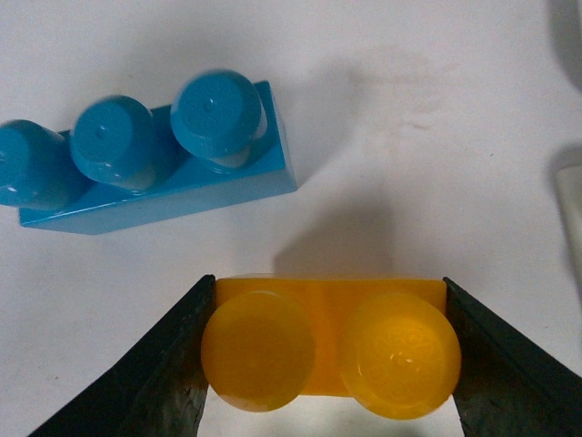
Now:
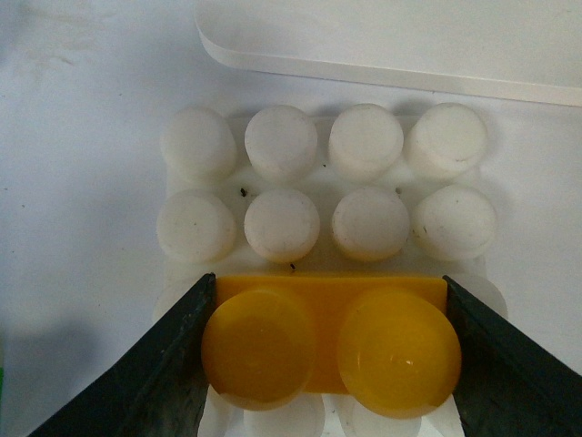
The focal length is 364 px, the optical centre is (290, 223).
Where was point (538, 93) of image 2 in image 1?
out of view
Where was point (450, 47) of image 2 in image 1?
out of view
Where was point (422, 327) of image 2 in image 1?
moved
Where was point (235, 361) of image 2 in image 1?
moved
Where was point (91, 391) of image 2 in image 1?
on the gripper
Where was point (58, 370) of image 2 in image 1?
out of view
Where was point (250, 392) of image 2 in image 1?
moved
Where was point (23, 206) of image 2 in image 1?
hidden
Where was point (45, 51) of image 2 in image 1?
[392, 119]
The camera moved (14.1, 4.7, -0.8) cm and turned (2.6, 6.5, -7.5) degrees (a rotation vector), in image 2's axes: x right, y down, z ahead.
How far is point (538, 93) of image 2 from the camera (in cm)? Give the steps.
Same point in image 1: out of view, so can't triangulate
Depth by eye: about 15.7 cm
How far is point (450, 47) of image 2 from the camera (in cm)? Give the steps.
Same point in image 1: out of view, so can't triangulate
Depth by eye: about 15.5 cm
